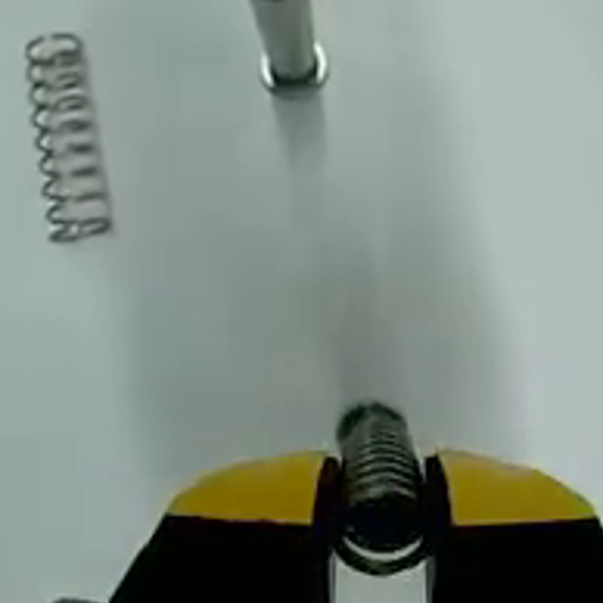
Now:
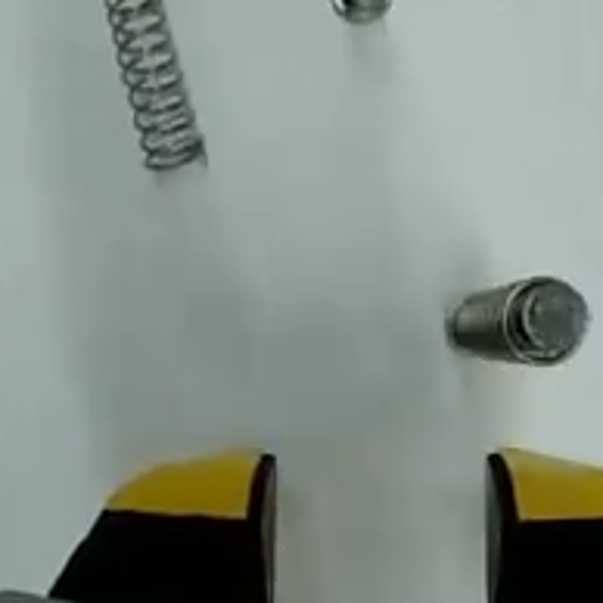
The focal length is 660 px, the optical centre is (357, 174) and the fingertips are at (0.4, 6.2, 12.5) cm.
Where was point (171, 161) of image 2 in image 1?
[81, 232]
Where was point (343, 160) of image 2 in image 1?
[254, 250]
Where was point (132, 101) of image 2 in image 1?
[44, 167]
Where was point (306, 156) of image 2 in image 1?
[216, 243]
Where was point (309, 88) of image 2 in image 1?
[230, 165]
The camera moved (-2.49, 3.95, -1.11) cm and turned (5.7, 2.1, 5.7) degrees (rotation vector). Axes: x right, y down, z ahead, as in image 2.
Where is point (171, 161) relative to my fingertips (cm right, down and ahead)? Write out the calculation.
In image 1: (81, 232)
Lens distortion: large, but it has little effect on this depth
Without the rotation = (81, 232) rotated by (-5.7, -2.1, -5.7) degrees = (58, 330)
Disparity in y = 330 - 161 = 169 px
Pixels from centre = 330 - 174 = 156 px
Depth = (focal length * move down - pixels from centre * move ahead) / disparity = (660 * 3.95 - 156 * (-1.11)) / 169 = (2607 - (-173.16)) / 169 = 2780.16 / 169 = 16.5 cm
Right of the camera = (x - centre x) * depth / focal length = (171 - 357) * 16.5 / 660 = -4.7 cm
Down from the camera = (y - centre y) * depth / focal length = (161 - 174) * 16.5 / 660 = -0.3 cm
Offset = (right, down, depth) - fingertips = (-4.7, -0.3, 16.5) - (0.4, 6.2, 12.5) = (-5.1, -6.5, 4.0) cm
Is that point where the fingertips would close? no
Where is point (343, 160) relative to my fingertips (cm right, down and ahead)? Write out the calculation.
In image 1: (254, 250)
Lens distortion: small
Without the rotation = (254, 250) rotated by (-5.7, -2.1, -5.7) degrees = (239, 330)
Disparity in y = 330 - 160 = 170 px
Pixels from centre = 330 - 174 = 156 px
Depth = (focal length * move down - pixels from centre * move ahead) / disparity = (660 * 3.95 - 156 * (-1.11)) / 170 = (2607 - (-173.16)) / 170 = 2780.16 / 170 = 16.4 cm
Right of the camera = (x - centre x) * depth / focal length = (343 - 357) * 16.4 / 660 = -0.3 cm
Down from the camera = (y - centre y) * depth / focal length = (160 - 174) * 16.4 / 660 = -0.3 cm
Offset = (right, down, depth) - fingertips = (-0.3, -0.3, 16.4) - (0.4, 6.2, 12.5) = (-0.7, -6.5, 3.9) cm
Is that point where the fingertips would close? no
